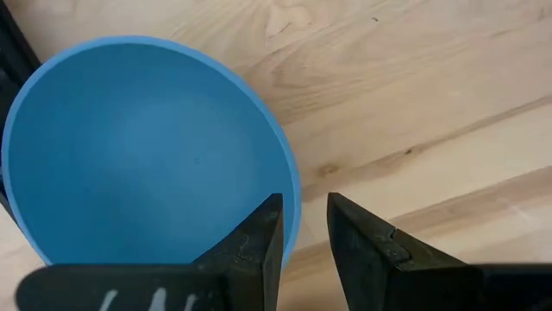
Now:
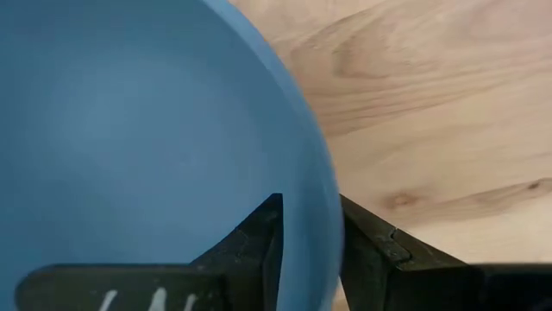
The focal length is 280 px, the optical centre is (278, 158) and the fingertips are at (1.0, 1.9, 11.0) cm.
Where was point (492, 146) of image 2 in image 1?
[379, 127]
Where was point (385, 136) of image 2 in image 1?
[310, 126]
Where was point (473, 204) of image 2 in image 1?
[375, 167]
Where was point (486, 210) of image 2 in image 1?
[384, 170]
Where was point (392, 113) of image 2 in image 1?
[313, 109]
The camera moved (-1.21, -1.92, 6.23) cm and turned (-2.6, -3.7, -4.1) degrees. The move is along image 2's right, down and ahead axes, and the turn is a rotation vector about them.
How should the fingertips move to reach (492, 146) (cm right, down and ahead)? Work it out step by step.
In image 1: (379, 127)
Lens distortion: small
Without the rotation = (379, 127) rotated by (2.6, 3.7, 4.1) degrees = (403, 121)
Disparity in x = 403 - 492 = -89 px
Pixels from centre = 403 - 278 = 125 px
Depth = (focal length * move right - pixels from centre * move ahead) / disparity = (280 * (-1.21) - 125 * 6.23) / (-89) = (-338.8 - 778.75) / (-89) = -1117.55 / (-89) = 12.6 cm
Right of the camera: about 9.8 cm
Down from the camera: about -0.5 cm
Offset = (right, down, depth) - fingertips = (9.8, -0.5, 12.6) - (1.0, 1.9, 11.0) = (8.8, -2.4, 1.6) cm
Between the fingers? no
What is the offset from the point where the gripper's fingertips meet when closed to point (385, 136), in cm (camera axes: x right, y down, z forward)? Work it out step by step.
In image 1: (310, 126)
Lens distortion: small
Without the rotation = (310, 126) rotated by (2.6, 3.7, 4.1) degrees = (331, 116)
Disparity in x = 331 - 385 = -54 px
Pixels from centre = 331 - 278 = 53 px
Depth = (focal length * move right - pixels from centre * move ahead) / disparity = (280 * (-1.21) - 53 * 6.23) / (-54) = (-338.8 - 330.19) / (-54) = -668.99 / (-54) = 12.4 cm
Right of the camera = (x - centre x) * depth / focal length = (385 - 278) * 12.4 / 280 = 4.7 cm
Down from the camera = (y - centre y) * depth / focal length = (136 - 158) * 12.4 / 280 = -1.0 cm
Offset = (right, down, depth) - fingertips = (4.7, -1.0, 12.4) - (1.0, 1.9, 11.0) = (3.7, -2.9, 1.4) cm
Between the fingers? no
